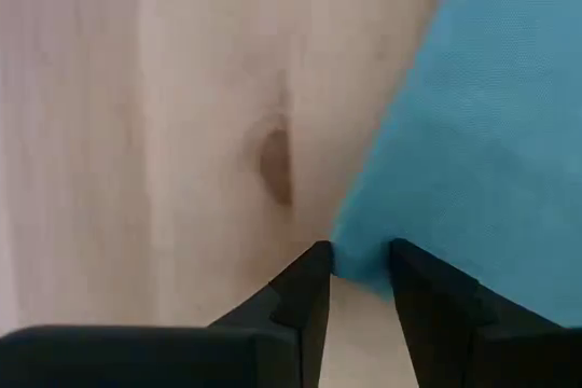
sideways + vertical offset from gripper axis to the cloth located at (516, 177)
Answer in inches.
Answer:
2.0 inches right, 0.9 inches up.
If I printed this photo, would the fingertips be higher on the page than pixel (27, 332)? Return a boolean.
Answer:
True.
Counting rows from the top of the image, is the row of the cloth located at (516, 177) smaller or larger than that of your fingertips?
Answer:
Smaller.
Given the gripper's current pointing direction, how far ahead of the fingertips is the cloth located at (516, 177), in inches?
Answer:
0.5 inches.
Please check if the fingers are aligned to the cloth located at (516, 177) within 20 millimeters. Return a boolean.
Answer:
False
